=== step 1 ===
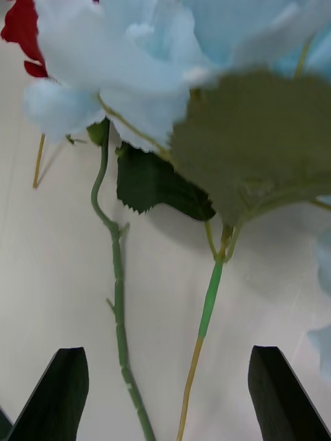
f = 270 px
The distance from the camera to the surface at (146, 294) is 18.8 cm.
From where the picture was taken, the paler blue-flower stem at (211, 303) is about 16.4 cm away.
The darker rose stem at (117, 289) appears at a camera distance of 20.1 cm.
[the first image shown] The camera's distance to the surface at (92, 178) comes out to 20.8 cm.
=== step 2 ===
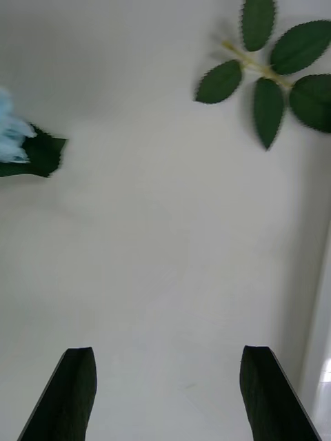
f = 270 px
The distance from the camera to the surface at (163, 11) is 23.0 cm.
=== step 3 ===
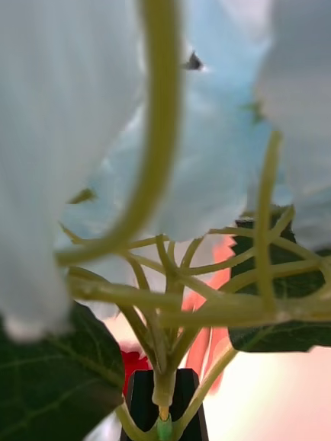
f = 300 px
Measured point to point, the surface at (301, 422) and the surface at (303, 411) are 1.3 cm apart.
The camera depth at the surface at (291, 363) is 38.4 cm.
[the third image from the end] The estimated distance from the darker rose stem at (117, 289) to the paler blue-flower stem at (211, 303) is 7.3 cm.
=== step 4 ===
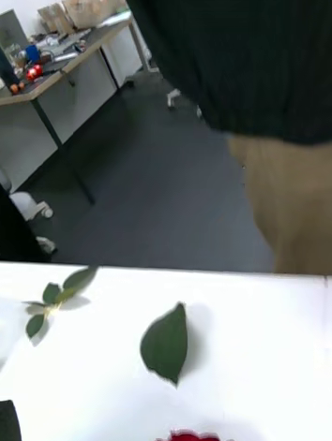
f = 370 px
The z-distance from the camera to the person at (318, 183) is 51.7 cm.
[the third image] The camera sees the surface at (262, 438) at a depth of 34.1 cm.
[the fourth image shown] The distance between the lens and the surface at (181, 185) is 208.5 cm.
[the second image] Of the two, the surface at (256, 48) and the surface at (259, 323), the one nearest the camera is the surface at (256, 48).
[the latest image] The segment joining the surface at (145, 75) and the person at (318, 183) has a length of 335.7 cm.
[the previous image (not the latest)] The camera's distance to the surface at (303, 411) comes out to 34.8 cm.
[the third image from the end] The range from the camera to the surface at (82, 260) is 26.1 cm.
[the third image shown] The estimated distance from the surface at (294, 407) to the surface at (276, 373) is 4.1 cm.
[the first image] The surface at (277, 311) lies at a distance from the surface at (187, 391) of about 8.4 cm.
